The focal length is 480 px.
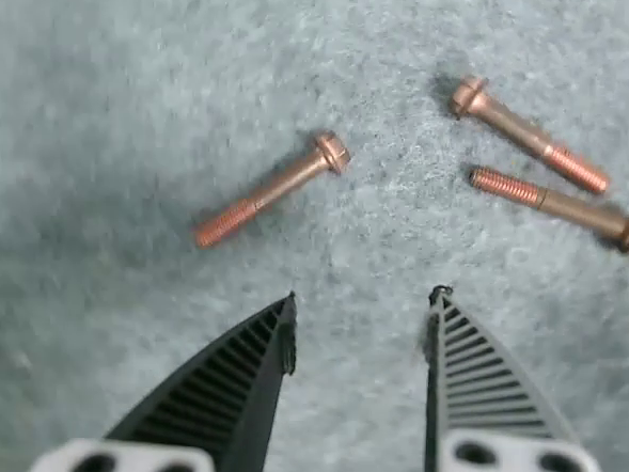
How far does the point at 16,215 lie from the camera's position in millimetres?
223

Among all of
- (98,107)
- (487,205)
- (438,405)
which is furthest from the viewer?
(98,107)

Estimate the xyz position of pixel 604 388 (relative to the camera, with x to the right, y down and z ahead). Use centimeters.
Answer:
(11.5, 6.0, 18.9)

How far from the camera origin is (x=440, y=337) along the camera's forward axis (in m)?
0.10

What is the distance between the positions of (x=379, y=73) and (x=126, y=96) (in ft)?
0.39

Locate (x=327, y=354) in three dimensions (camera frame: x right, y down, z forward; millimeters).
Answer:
(5, 49, 201)

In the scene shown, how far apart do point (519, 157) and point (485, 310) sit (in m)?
0.07

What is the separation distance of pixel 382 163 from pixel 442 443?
0.15m

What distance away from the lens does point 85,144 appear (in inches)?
8.85

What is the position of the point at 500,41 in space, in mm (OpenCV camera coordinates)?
(84, -88, 217)

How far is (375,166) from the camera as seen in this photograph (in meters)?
0.21

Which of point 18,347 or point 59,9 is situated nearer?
point 18,347

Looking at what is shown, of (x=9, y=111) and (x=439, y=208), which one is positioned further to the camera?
(x=9, y=111)

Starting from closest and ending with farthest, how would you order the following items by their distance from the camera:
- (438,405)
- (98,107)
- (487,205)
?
(438,405)
(487,205)
(98,107)

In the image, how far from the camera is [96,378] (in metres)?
0.21

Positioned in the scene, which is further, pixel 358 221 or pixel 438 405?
pixel 358 221

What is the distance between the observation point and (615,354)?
0.627ft

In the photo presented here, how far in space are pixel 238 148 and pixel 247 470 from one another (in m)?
0.16

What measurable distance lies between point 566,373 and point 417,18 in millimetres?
167

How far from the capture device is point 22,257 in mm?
220

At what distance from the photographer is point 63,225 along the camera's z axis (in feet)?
0.72

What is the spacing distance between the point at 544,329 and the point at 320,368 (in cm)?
9.2

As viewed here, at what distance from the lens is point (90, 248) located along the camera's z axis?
0.713 ft
